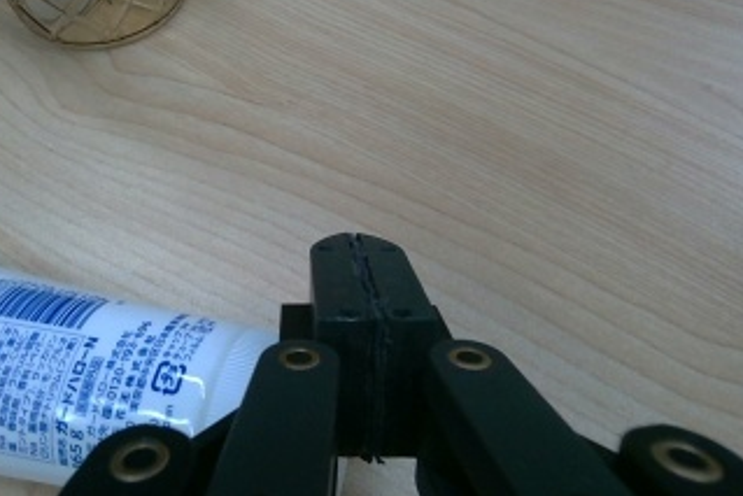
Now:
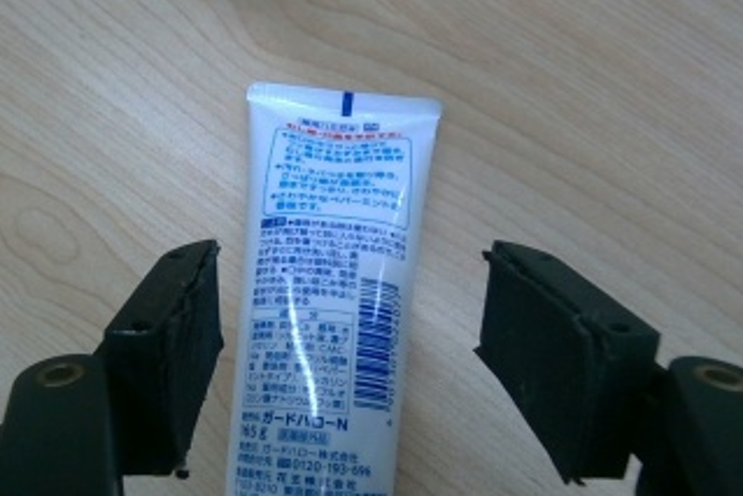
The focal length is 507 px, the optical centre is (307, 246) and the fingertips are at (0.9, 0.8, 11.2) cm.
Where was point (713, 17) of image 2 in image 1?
[487, 54]
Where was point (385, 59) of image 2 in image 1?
[183, 109]
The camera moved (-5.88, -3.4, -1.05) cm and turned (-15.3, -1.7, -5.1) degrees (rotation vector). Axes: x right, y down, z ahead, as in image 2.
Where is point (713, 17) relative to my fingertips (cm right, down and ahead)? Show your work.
Match in image 1: (487, 54)
Lens distortion: small
With the camera's turn undone = (487, 54) rotated by (15.3, 1.7, 5.1) degrees = (559, -105)
Parallax in x = 559 − 713 = -154 px
Pixels from centre = 559 − 307 = 252 px
Depth = (focal length × move right − pixels from centre × move ahead) / parallax = (507 × (-5.88) − 252 × (-1.05)) / (-154) = (-2981.16 − (-264.6)) / (-154) = -2716.56 / (-154) = 17.6 cm
Right of the camera ≈ 14.2 cm
Down from the camera ≈ -8.1 cm
From the fingertips = (right, down, depth) − fingertips = (14.2, -8.1, 17.6) − (0.9, 0.8, 11.2) = (13.3, -8.9, 6.4) cm
Would closing now pinch that exact spot? no
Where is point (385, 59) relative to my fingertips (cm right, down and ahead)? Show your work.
Match in image 1: (183, 109)
Lens distortion: small
With the camera's turn undone = (183, 109) rotated by (15.3, 1.7, 5.1) degrees = (205, -62)
Parallax in x = 205 − 385 = -180 px
Pixels from centre = 205 − 307 = -102 px
Depth = (focal length × move right − pixels from centre × move ahead) / parallax = (507 × (-5.88) − (-102) × (-1.05)) / (-180) = (-2981.16 − 107.1) / (-180) = -3088.26 / (-180) = 17.2 cm
Right of the camera = (x − centre x) × depth / focal length = (385 − 307) × 17.2 / 507 = 2.6 cm
Down from the camera = (y − centre y) × depth / focal length = (59 − 246) × 17.2 / 507 = -6.3 cm
From the fingertips = (right, down, depth) − fingertips = (2.6, -6.3, 17.2) − (0.9, 0.8, 11.2) = (1.7, -7.1, 6.0) cm
Would closing now pinch that exact spot? no
